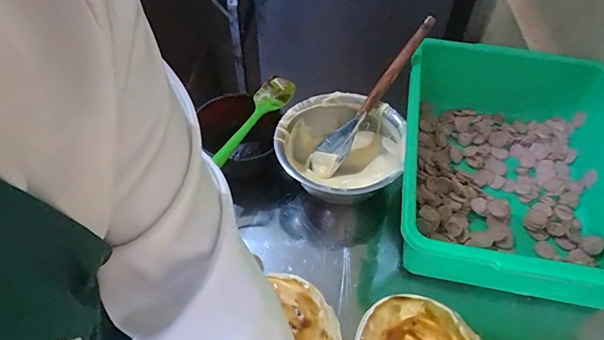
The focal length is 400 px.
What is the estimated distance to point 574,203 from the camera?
0.620 m

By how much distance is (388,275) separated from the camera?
22.80 inches

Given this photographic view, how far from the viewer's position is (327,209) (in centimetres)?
64.1

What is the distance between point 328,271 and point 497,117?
0.432 metres

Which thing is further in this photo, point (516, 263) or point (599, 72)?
point (599, 72)

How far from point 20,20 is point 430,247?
0.397m

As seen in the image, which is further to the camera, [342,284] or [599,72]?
[599,72]

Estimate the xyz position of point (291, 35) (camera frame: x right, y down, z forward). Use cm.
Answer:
(-3.4, -42.5, 127.2)

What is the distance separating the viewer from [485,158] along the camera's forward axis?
675 mm

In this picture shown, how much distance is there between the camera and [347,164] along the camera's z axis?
671 millimetres

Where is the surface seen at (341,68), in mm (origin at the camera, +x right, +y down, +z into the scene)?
(124, -314, 1245)

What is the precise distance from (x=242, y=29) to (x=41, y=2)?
125.8 centimetres

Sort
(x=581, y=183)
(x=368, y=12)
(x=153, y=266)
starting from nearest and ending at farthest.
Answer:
(x=153, y=266) → (x=581, y=183) → (x=368, y=12)

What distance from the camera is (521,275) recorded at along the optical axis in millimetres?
426

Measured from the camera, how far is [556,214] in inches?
23.67

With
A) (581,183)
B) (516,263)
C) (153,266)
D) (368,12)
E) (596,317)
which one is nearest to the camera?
(153,266)

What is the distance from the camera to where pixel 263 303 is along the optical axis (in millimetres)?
304

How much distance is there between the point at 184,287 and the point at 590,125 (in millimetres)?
696

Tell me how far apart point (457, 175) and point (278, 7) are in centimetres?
81.0

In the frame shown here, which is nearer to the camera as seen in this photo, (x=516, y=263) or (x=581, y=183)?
(x=516, y=263)

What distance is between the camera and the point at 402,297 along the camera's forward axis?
1.680ft

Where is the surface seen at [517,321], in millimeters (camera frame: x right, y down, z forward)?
(298, 209, 556)

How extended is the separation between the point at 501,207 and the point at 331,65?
0.802 meters
